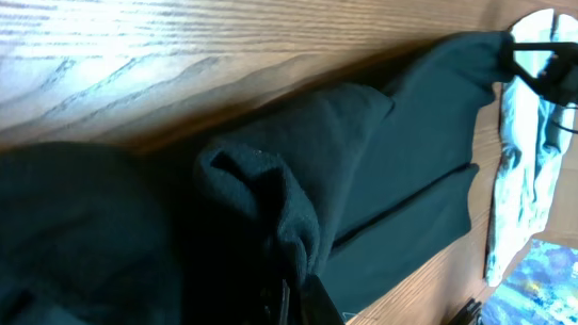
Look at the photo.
The depth at the point at (530, 190) is 72.1 centimetres.
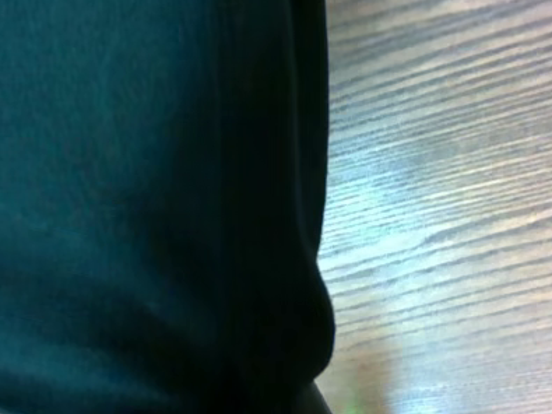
The depth at the point at (414, 302) is 23.6 centimetres.
